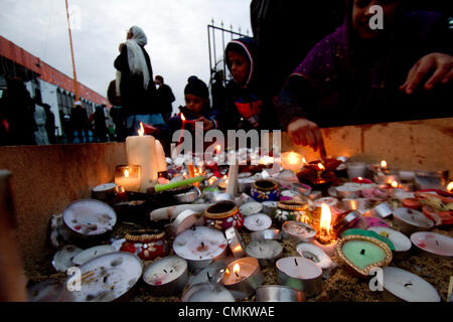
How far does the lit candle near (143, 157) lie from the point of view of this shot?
It's roughly 16.8 in from the lens.
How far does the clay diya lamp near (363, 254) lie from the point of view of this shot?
It's roughly 11.1 in from the lens.
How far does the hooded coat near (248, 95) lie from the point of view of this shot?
It's roughly 41.9 in from the lens.
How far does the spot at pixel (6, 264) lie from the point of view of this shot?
It's roughly 5.7 in from the lens.
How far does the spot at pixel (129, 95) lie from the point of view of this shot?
It's roughly 30.0 in from the lens.
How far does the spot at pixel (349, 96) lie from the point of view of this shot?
It's roughly 25.8 in from the lens.
